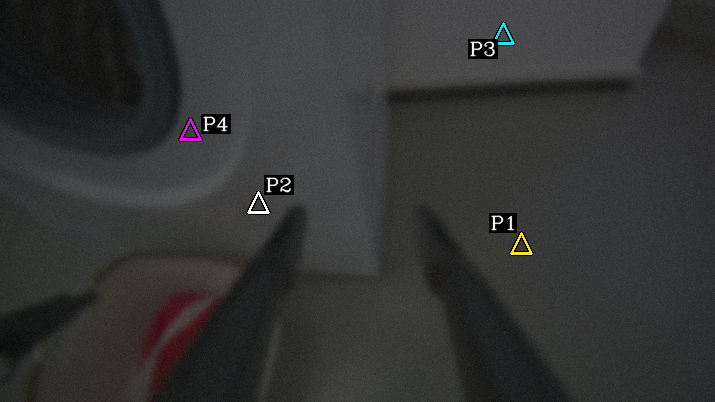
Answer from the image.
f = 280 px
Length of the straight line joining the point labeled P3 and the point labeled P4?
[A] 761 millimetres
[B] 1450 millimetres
A
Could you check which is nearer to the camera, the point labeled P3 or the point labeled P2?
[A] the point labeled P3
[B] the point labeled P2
B
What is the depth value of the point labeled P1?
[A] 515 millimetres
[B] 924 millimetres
A
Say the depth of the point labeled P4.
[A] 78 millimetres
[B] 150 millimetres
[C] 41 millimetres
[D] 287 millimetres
D
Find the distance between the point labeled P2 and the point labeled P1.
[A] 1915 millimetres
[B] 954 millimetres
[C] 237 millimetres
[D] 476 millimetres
D
